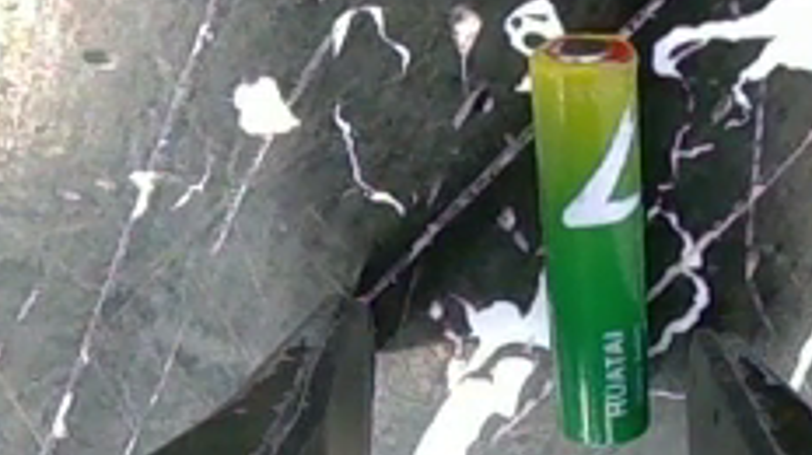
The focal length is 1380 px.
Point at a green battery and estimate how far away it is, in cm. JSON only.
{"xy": [586, 71], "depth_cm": 13.0}
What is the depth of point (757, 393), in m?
0.12
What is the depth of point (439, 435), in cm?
10.6
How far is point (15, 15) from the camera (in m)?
0.14
